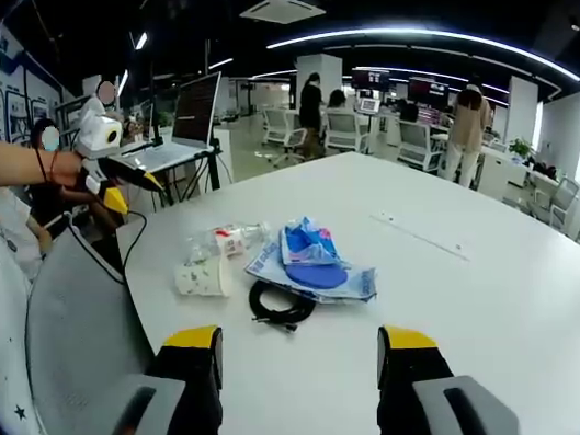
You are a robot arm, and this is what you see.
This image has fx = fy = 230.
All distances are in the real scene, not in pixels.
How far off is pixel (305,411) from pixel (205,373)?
221 mm.

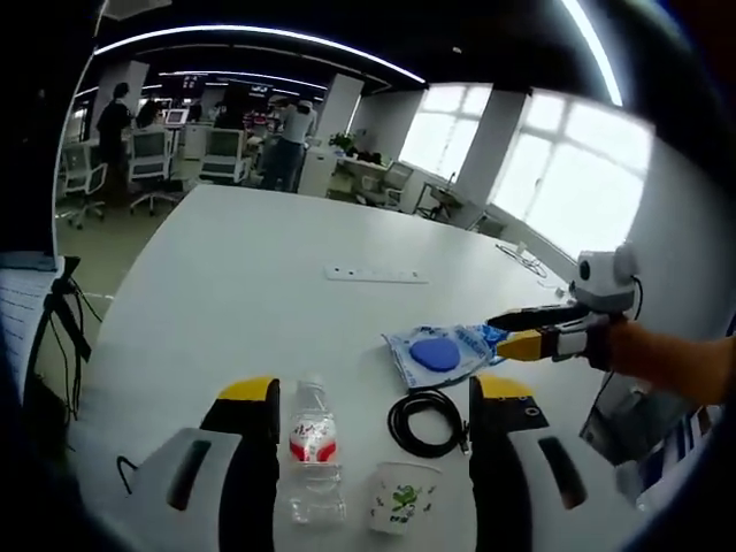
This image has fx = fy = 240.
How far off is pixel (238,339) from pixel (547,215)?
2796 mm.

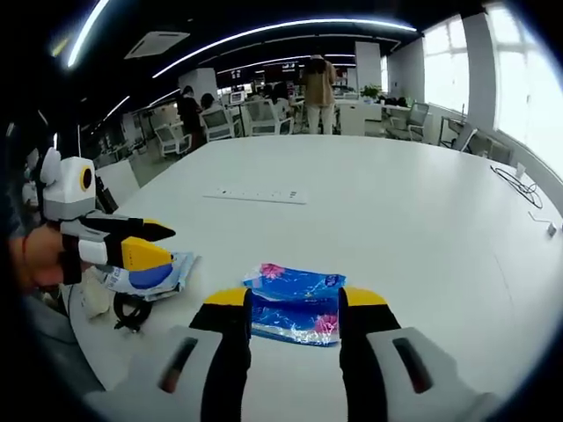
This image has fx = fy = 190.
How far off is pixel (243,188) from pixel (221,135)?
2599 mm.

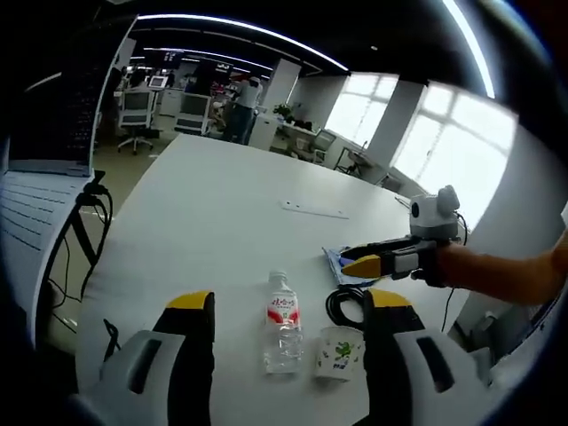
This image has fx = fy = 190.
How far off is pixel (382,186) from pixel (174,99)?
5215 mm.

